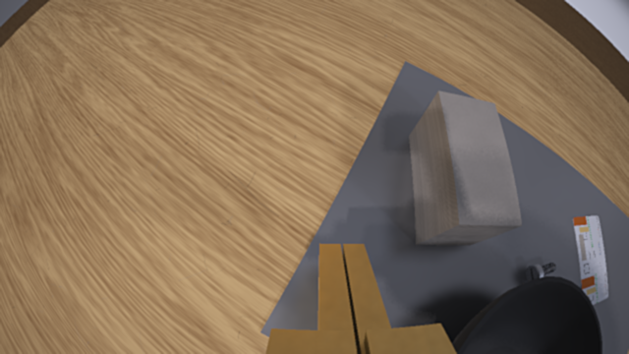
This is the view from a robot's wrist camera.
Q1. Next, the distance between the block at pixel (461, 173) and the bolt at pixel (540, 270). (Unit: centimetres) Round it.
A1. About 11 centimetres

Q2. What distance is the card at pixel (591, 258) from the camera at? (Unit: centimetres) Round it.
A2. About 17 centimetres

Q3. What's the depth to the block at pixel (461, 173)? (Unit: centimetres) Round it.
A3. About 13 centimetres

Q4. From the viewpoint of this shot, is the point at (206, 148) under 26 centimetres away?
A4. Yes

